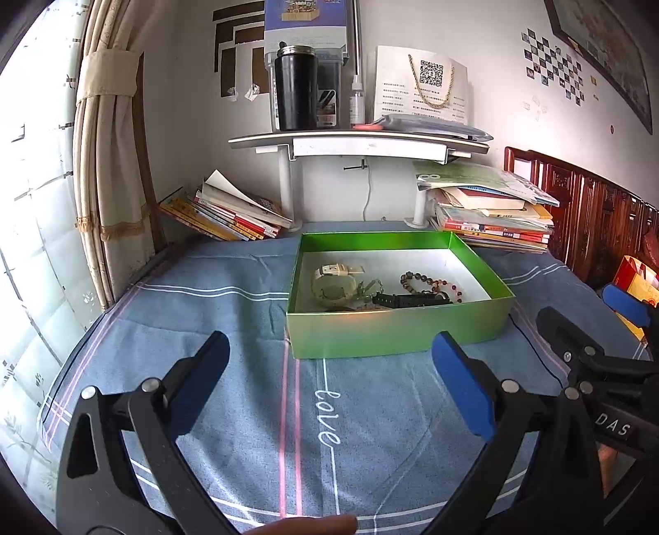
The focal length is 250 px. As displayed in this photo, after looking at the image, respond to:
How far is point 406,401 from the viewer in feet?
0.728

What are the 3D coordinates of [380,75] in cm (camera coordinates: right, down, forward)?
(10.9, -39.9, 42.7)

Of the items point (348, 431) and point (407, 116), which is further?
point (407, 116)

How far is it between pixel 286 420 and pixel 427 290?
279 millimetres

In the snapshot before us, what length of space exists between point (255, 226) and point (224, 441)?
44.4 cm

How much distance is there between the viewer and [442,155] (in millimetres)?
350

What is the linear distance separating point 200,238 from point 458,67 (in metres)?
0.755

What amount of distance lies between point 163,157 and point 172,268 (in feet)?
0.929

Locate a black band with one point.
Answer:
(408, 299)

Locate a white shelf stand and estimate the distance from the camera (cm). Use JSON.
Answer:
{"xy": [354, 142], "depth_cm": 34.3}

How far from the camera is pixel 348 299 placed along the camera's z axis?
1.174 ft

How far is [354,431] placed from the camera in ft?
0.650

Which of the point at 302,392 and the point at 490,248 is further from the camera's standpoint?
the point at 490,248

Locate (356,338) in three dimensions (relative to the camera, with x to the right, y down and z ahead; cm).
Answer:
(2.8, 8.1, 26.0)

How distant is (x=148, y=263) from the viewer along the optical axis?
0.443 m

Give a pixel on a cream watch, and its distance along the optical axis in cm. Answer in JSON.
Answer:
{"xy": [334, 284], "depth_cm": 34.7}

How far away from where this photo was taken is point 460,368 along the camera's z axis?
0.080 m

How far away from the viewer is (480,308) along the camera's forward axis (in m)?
0.247

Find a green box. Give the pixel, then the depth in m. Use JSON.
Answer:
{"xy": [396, 333], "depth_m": 0.259}

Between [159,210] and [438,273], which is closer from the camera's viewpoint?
[438,273]

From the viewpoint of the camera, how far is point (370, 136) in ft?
1.127
